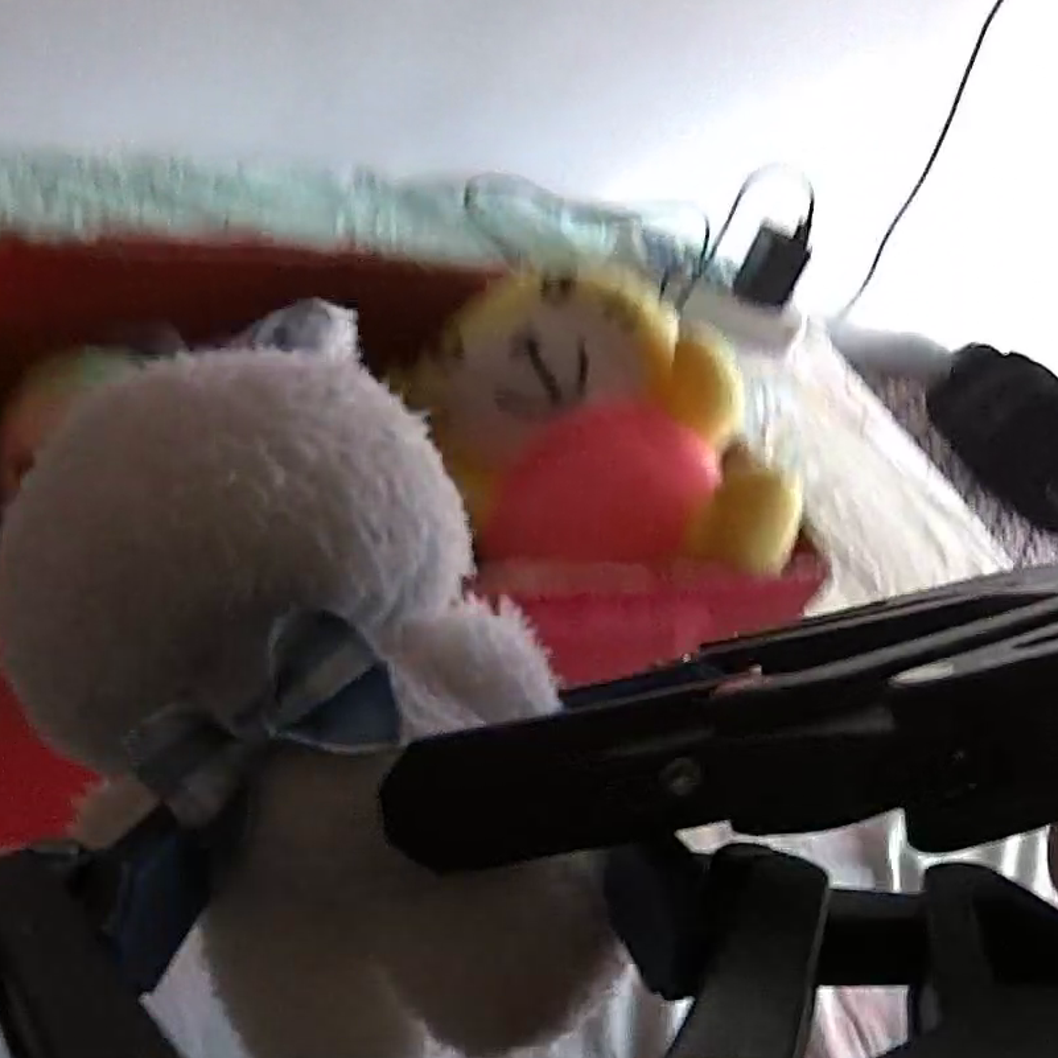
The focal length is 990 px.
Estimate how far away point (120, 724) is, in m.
0.13
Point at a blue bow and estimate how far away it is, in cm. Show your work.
Position in the image: (330, 690)
Opposite edges: (132, 768), (384, 662)
Size in the image = sqrt((384 - 132)^2 + (768 - 662)^2) = 273 px
Real size: about 3.6 cm
Depth = focal length * real size / size in the image = 990 * 3.6 / 273 = 13.1 cm
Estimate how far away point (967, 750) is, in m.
0.09
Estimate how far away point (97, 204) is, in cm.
62.2
